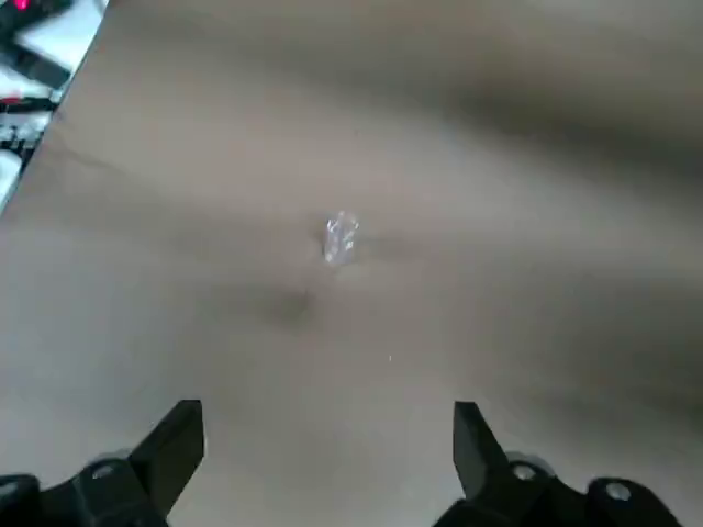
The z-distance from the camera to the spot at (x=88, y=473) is 3.7 in.
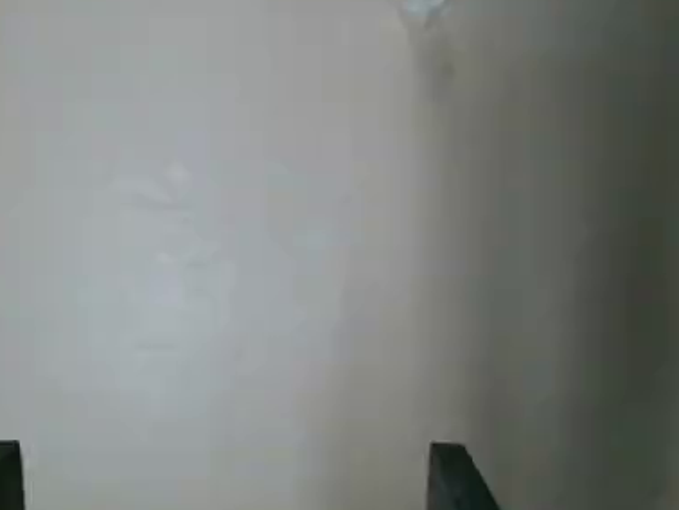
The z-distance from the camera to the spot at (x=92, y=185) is 22.1 in.
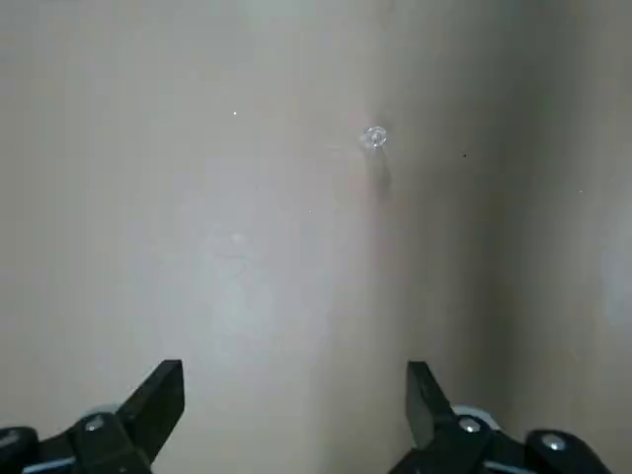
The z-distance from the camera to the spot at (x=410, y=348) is 23.2 in.
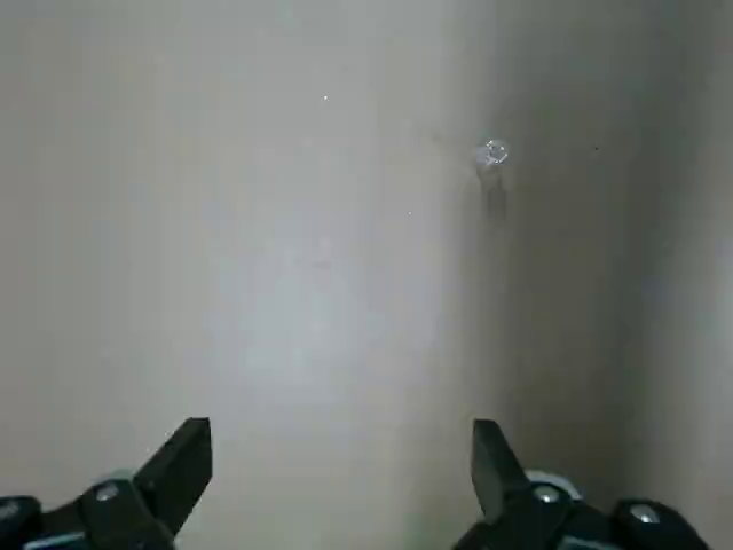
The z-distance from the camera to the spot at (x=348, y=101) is 21.2 in.
